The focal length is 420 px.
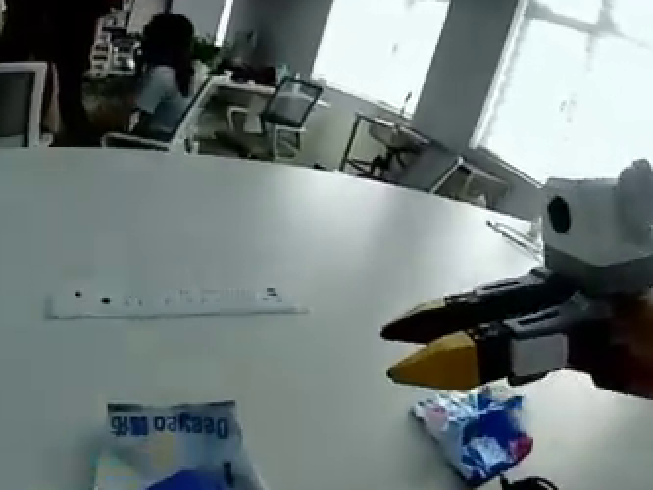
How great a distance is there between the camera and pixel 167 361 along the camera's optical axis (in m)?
0.342

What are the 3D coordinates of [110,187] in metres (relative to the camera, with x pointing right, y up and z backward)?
(-0.363, 0.113, -0.642)

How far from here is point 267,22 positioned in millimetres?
5212

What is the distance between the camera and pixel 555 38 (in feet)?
7.169

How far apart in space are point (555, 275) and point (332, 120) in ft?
11.538

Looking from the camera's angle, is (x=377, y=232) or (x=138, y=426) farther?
(x=377, y=232)

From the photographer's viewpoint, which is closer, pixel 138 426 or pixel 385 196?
pixel 138 426

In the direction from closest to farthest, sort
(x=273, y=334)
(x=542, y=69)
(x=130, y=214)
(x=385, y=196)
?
(x=273, y=334) → (x=130, y=214) → (x=385, y=196) → (x=542, y=69)

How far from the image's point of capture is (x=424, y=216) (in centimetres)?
108.9

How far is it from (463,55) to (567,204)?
3.038 metres

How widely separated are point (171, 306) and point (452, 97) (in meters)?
2.931

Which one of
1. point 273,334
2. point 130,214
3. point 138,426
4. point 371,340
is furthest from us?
point 130,214

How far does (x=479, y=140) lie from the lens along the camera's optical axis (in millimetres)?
2730

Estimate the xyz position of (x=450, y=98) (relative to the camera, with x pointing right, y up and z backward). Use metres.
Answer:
(0.933, 1.106, -2.871)

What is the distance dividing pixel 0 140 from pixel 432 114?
277.1cm

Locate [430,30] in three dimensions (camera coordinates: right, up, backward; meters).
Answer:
(0.917, 1.828, -3.093)

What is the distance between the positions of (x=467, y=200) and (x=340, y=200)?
1.589m

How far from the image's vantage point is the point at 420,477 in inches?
12.55

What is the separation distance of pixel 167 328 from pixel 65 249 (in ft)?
0.634

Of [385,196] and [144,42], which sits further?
[144,42]

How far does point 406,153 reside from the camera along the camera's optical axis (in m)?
3.004

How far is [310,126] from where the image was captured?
138.10 inches

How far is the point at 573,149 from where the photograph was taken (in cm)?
216.4
